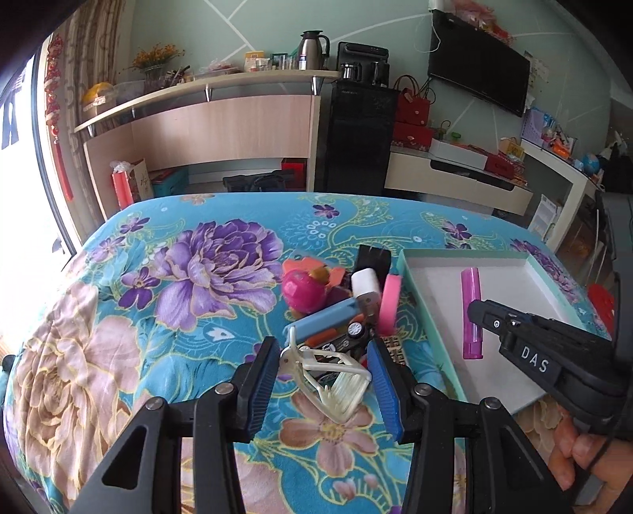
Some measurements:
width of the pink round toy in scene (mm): 41
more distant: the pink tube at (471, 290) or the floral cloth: floral cloth
